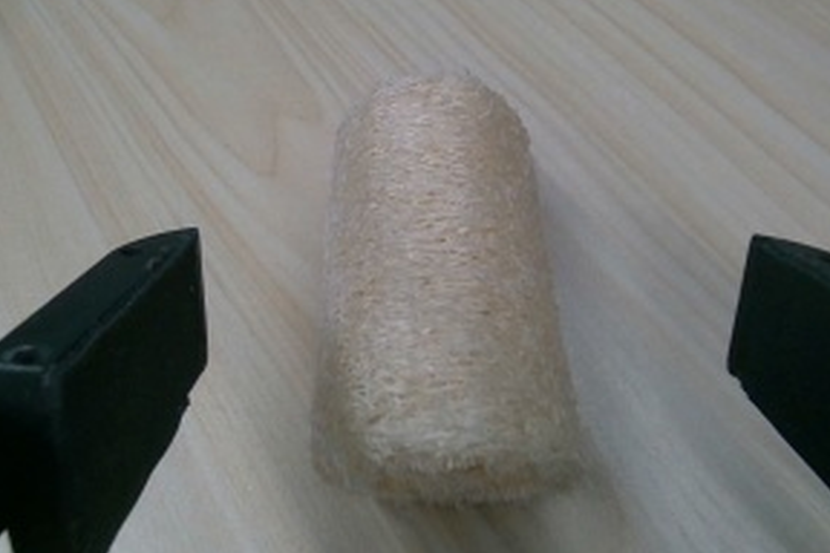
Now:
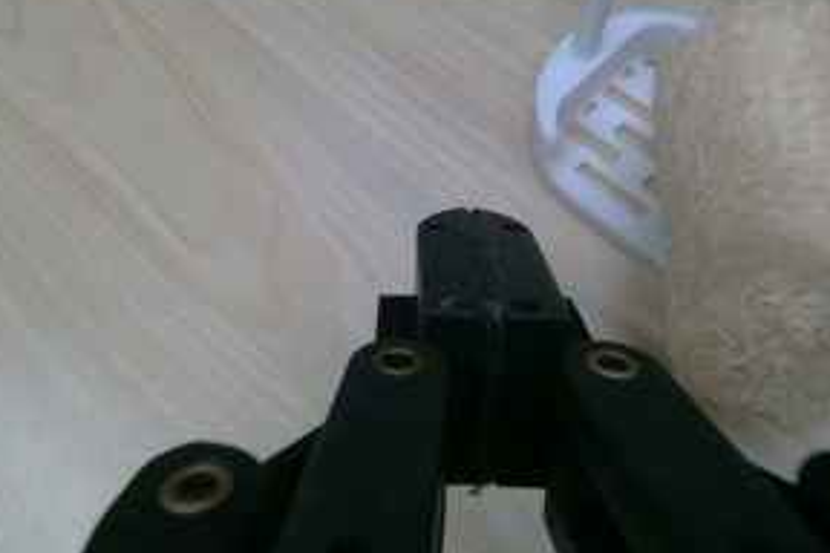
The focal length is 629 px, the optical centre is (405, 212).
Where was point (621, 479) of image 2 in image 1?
on the gripper
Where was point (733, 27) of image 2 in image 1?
moved
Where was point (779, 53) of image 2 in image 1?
moved
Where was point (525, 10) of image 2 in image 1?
out of view
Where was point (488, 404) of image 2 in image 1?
moved
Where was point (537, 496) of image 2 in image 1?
out of view
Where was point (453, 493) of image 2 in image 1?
out of view
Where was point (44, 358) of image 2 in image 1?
out of view
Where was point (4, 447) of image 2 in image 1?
out of view
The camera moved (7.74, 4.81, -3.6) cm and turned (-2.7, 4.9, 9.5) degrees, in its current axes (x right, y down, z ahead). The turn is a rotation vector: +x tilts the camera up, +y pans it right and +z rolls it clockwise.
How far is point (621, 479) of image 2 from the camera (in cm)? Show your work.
In image 1: it moves with the camera, so can't triangulate
Estimated depth ≈ 5.5 cm
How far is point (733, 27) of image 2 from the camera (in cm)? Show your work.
In image 1: it moved, so can't triangulate
Estimated depth ≈ 13.5 cm
